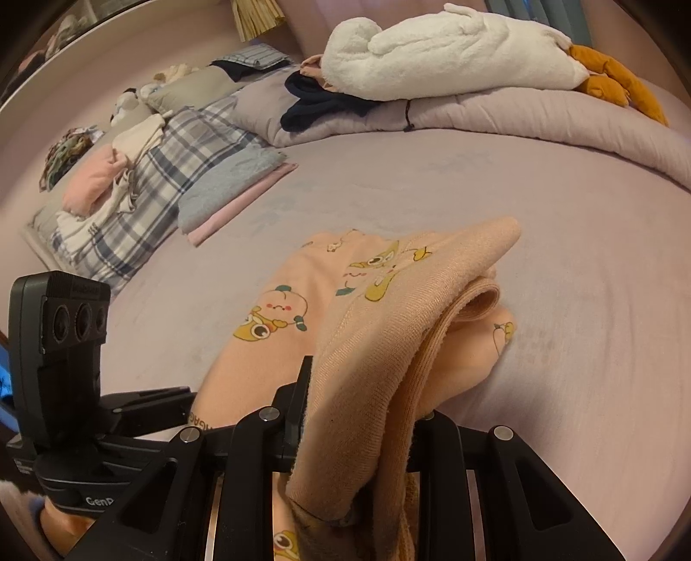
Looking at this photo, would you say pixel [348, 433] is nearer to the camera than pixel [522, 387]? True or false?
True.

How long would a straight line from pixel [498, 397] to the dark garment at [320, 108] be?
563 millimeters.

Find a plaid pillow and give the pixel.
[143, 186]

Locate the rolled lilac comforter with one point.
[497, 117]

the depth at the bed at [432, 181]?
271 millimeters.

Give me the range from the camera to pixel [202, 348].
232 millimeters.

